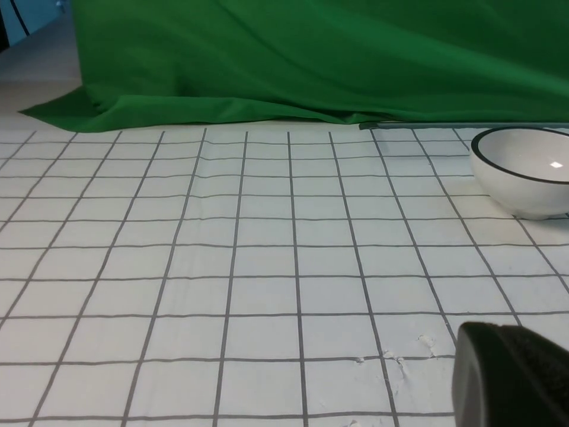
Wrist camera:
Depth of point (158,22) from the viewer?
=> About 594 millimeters.
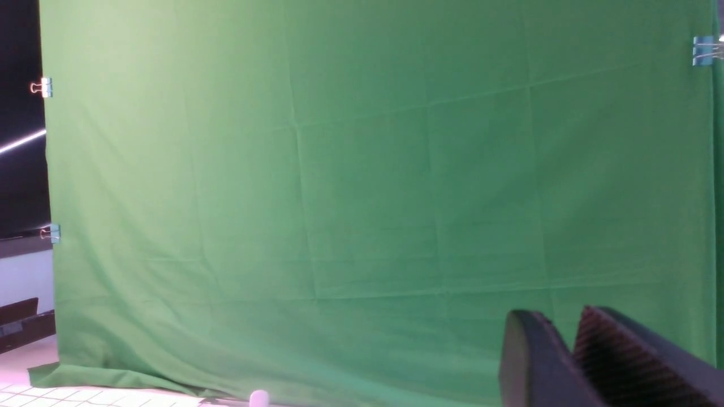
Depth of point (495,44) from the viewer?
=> About 659 millimeters.
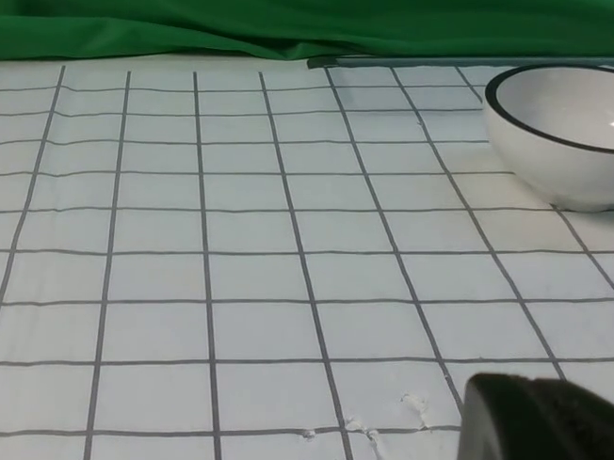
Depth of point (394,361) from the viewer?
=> About 363 millimeters.
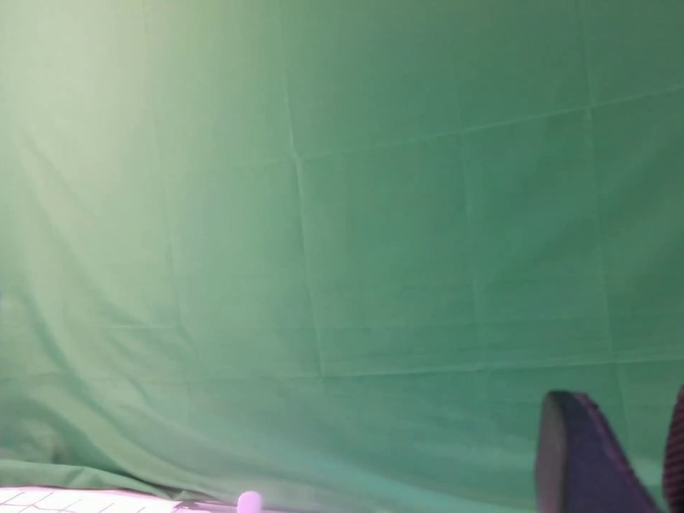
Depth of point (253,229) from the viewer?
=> About 794 millimeters.
